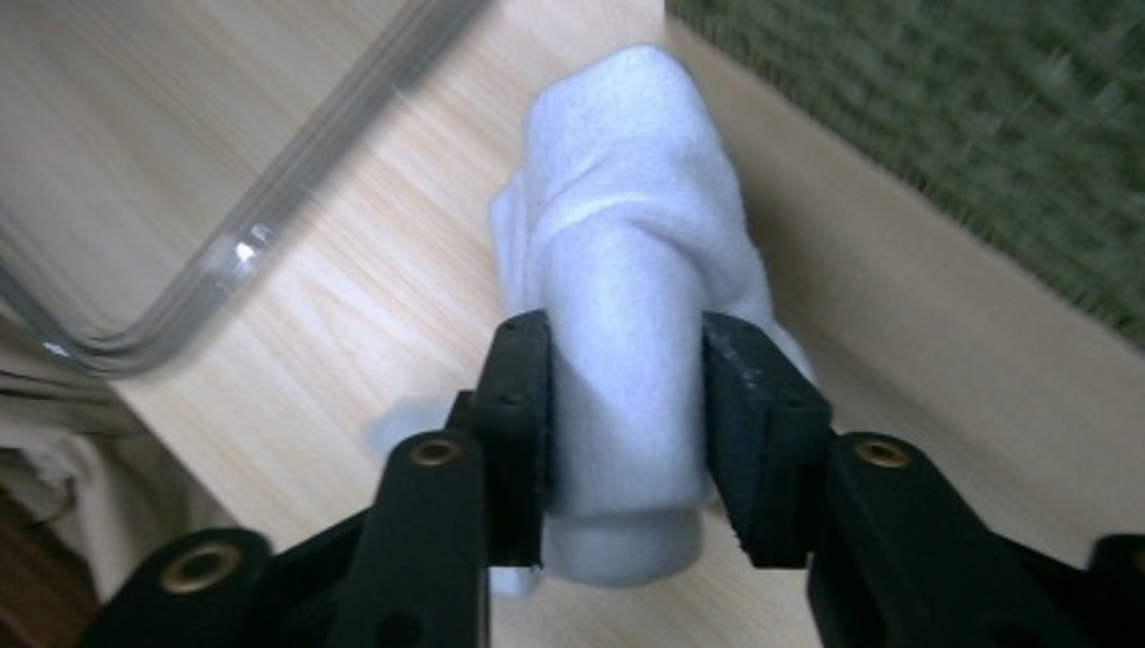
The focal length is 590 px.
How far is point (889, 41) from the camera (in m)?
0.11
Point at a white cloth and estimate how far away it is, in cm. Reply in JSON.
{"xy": [625, 252], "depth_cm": 8.8}
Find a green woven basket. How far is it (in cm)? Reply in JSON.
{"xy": [984, 93], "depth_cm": 10.7}
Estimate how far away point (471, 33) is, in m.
0.17
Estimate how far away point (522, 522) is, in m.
0.07
